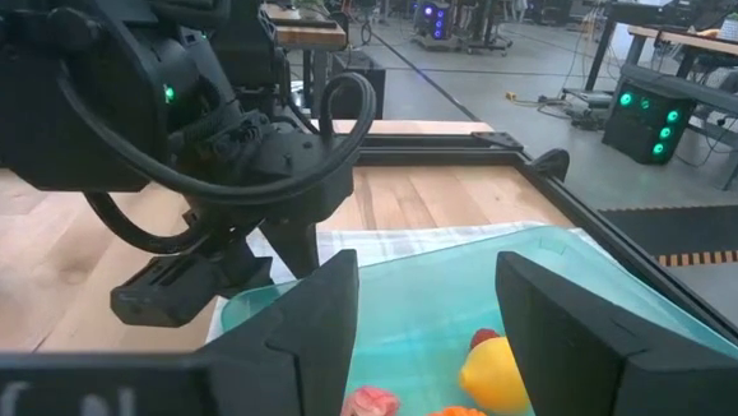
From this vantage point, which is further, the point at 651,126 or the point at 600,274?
the point at 651,126

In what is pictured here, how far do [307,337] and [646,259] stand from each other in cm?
41.1

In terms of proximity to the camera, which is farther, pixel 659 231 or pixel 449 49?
pixel 449 49

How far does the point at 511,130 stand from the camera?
3.084m

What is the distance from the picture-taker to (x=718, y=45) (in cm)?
240.2

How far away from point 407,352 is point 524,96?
391.2 centimetres

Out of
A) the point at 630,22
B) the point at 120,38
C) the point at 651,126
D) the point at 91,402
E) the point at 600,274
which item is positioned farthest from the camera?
the point at 630,22

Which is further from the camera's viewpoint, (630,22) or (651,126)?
(630,22)

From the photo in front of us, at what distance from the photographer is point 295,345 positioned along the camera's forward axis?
6.2cm

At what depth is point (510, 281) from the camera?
94mm

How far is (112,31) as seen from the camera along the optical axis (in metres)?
0.149

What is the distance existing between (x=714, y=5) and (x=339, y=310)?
12.389 ft

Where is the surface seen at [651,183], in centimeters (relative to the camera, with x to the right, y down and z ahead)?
(171.8, -15.0, 242.6)

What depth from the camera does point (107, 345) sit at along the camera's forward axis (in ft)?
0.931

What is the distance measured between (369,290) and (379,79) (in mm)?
2125

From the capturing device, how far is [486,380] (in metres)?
0.238

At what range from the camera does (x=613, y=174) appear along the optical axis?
8.278 feet

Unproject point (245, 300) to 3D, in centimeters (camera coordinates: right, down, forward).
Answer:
(-6.7, 5.0, 22.7)

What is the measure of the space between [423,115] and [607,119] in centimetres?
137.6

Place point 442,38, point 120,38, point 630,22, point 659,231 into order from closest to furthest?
1. point 120,38
2. point 659,231
3. point 630,22
4. point 442,38

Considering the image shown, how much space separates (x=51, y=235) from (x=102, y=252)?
2.35 inches

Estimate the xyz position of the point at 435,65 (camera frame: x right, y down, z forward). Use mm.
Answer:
(747, -1596, 4587)

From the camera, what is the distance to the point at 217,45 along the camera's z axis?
1.459 feet
